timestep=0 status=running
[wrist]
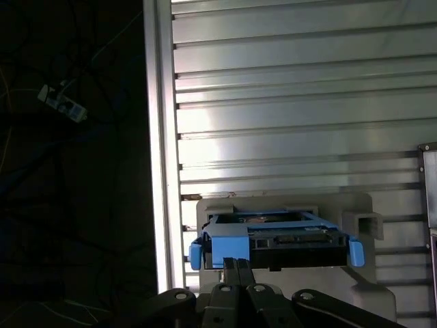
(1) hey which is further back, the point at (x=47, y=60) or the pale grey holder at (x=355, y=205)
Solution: point at (x=47, y=60)
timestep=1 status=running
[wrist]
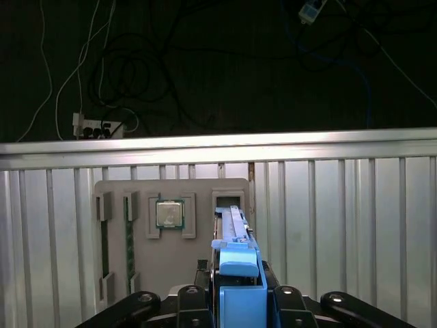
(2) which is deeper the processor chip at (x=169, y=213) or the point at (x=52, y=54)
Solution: point at (x=52, y=54)
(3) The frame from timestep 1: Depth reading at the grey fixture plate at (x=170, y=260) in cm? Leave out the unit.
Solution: 36.0
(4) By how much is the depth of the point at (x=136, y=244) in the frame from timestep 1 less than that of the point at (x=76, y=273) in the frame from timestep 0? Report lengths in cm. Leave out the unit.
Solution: 84.7
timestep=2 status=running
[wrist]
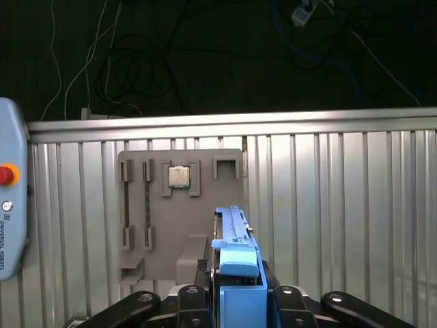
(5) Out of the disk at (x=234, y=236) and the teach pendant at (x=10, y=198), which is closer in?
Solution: disk
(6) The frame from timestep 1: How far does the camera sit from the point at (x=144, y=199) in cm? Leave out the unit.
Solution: 35.5
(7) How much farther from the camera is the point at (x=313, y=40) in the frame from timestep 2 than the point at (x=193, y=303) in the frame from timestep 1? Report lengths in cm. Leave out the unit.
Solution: 114.5
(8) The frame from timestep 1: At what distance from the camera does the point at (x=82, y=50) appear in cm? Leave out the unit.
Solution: 121.2
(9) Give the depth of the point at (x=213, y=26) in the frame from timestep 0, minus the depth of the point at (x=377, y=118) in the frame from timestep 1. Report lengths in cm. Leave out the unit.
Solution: -81.7
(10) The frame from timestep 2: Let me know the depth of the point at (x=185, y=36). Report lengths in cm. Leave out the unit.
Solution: 126.1
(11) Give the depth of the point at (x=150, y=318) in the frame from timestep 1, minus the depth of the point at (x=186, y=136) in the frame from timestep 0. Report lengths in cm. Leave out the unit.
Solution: -25.7
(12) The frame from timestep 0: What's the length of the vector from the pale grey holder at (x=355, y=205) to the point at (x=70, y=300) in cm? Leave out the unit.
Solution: 133.6
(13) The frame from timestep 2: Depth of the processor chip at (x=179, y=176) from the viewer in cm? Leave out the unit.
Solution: 43.3
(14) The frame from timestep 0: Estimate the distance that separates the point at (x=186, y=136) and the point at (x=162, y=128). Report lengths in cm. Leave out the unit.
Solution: 3.5
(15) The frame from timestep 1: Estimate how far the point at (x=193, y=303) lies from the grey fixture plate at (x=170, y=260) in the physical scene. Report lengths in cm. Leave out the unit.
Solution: 27.9
